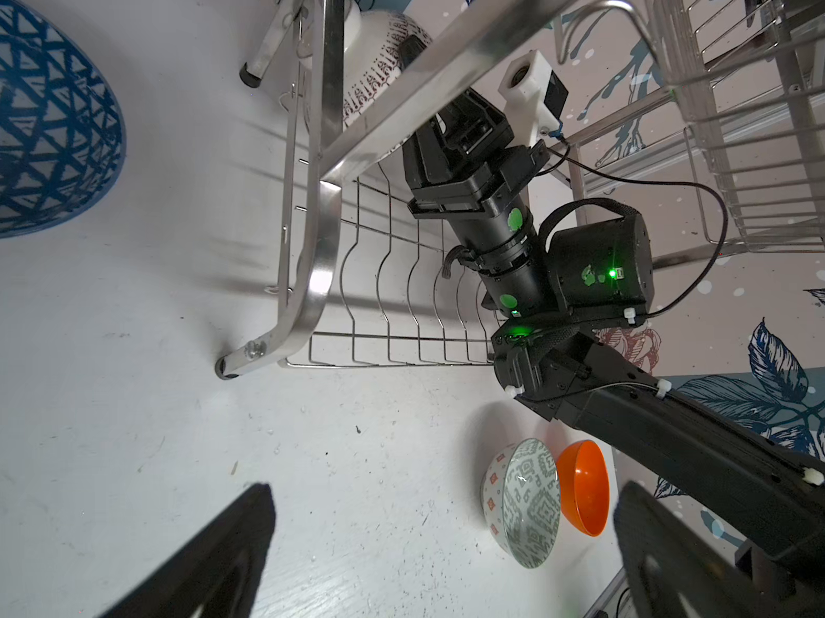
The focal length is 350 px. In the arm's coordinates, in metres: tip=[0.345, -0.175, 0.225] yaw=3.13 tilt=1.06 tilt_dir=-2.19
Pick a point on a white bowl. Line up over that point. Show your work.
White bowl: at (519, 492)
Going straight down, the gripper lands at: (207, 458)
Offset right in the image ~ 0.343 m
Offset up in the image ~ -0.054 m
Image right, in the arm's axes = (cos(yaw), sin(yaw)) = (cos(3.13), sin(3.13)) = (-1.000, 0.012)
Image up, in the arm's axes = (-sin(yaw), cos(yaw)) = (-0.012, -1.000)
Move = offset right * image right + offset up * image up = 0.343 * (-1.000, 0.012) + (-0.054) * (-0.012, -1.000) = (-0.342, 0.058) m
New position = tip + move = (0.345, -0.175) + (-0.342, 0.058) = (0.003, -0.117) m
Distance to move = sqrt((-0.342)**2 + 0.058**2) = 0.347 m
Lined up before moving (within 0.02 m)? 0.347 >= 0.02, so no
